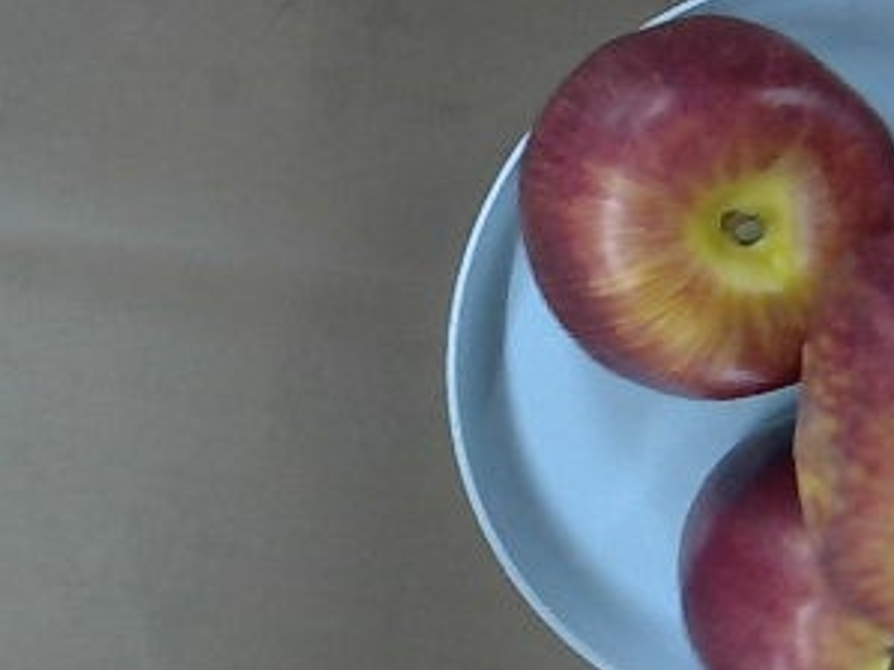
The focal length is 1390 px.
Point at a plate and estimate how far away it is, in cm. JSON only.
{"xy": [587, 465], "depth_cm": 33.4}
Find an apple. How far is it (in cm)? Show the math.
Location: (707, 166)
Edge pixels: (589, 354), (805, 53)
Apparent size = √((805 − 589)² + (354 − 53)²) = 370 px
Actual size ≈ 7.1 cm
Depth = focal length × actual size ÷ apparent size = 1390 × 7.1 ÷ 370 = 26.7 cm
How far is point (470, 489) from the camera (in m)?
0.32
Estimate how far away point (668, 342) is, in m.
0.26
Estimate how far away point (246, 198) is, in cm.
33.2
